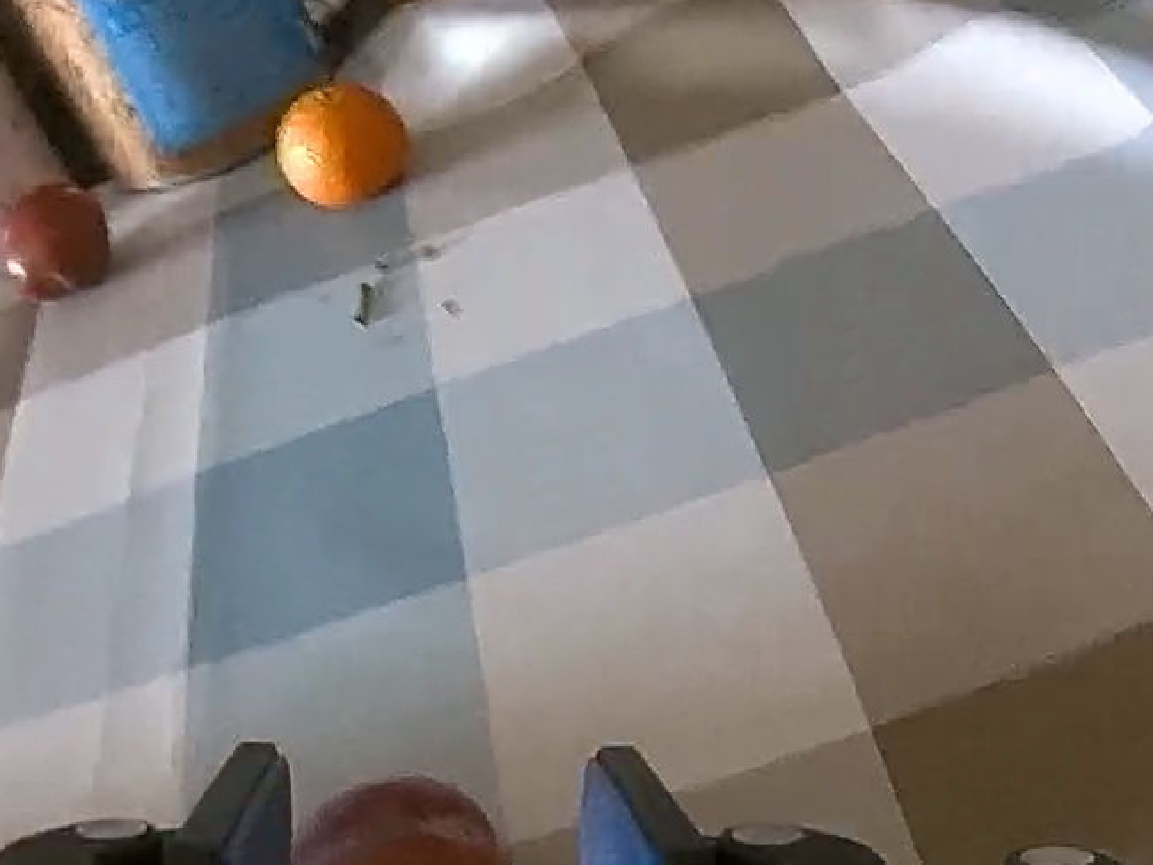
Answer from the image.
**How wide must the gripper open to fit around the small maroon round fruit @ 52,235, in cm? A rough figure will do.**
It's about 4 cm across.

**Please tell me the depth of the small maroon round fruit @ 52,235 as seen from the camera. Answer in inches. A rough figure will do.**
Looks like 16 in.

